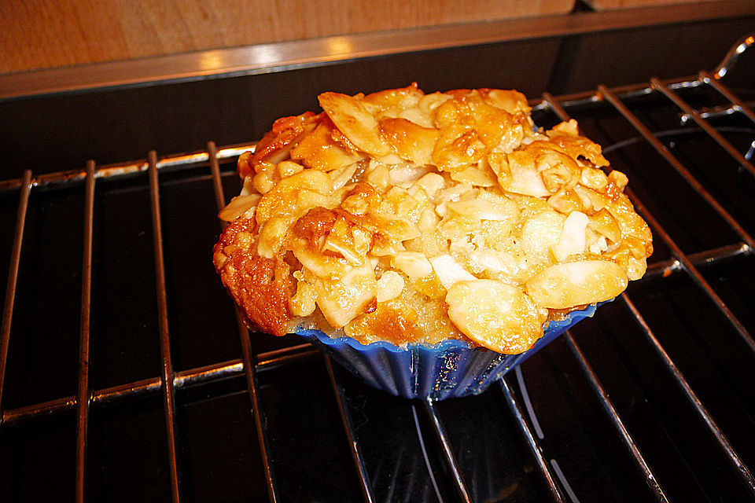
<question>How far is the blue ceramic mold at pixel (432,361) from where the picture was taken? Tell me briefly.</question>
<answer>Along the camera's viewing axis, the blue ceramic mold at pixel (432,361) is 16.1 centimetres out.</answer>
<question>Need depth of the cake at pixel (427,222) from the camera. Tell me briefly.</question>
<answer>The estimated depth of the cake at pixel (427,222) from the camera is 16.2 centimetres.</answer>
